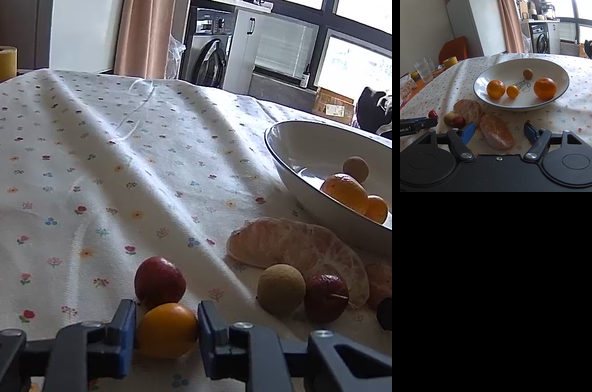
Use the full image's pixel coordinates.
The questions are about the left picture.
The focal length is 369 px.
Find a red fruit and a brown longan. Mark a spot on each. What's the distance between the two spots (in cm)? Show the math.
Red fruit: pixel (159, 281), depth: about 17.0 cm
Brown longan: pixel (281, 289), depth: about 17.9 cm
Gap in the image plane: about 6.2 cm
Depth gap = 17.9 - 17.0 = 0.9 cm
Total distance = sqrt(gap in the image plane^2 + depth gap^2) = sqrt(6.2^2 + 0.9^2) = 6.3 cm
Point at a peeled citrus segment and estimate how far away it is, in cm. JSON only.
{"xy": [296, 246], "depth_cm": 21.4}
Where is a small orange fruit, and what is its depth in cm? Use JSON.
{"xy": [167, 329], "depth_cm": 13.2}
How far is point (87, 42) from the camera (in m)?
1.013
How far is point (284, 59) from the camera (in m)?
2.620
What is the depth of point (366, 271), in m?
0.210
